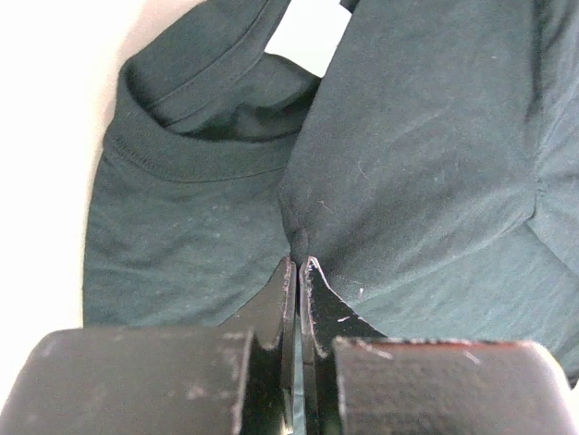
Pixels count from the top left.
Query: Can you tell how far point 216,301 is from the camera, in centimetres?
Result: 21.2
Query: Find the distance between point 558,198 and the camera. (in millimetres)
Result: 285
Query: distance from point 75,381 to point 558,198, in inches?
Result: 13.7
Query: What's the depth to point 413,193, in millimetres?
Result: 206
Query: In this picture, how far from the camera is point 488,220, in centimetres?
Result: 24.6
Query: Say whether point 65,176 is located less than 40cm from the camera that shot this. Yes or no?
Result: Yes
